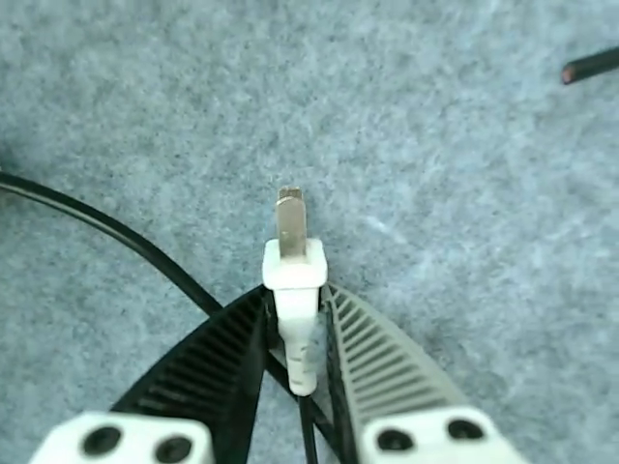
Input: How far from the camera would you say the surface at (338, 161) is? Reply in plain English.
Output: The surface at (338, 161) sits about 9.4cm away.
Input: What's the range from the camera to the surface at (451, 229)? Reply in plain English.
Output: 9.7cm, roughly.
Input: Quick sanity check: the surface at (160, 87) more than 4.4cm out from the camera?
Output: Yes.
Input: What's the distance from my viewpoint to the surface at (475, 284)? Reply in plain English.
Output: About 10.1cm.
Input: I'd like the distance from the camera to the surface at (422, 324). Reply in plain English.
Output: Depth: 10.5cm.
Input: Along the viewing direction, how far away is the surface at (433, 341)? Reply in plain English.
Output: 10.6cm from the camera.
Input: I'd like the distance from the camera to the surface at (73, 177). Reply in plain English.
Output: Approximately 9.9cm.
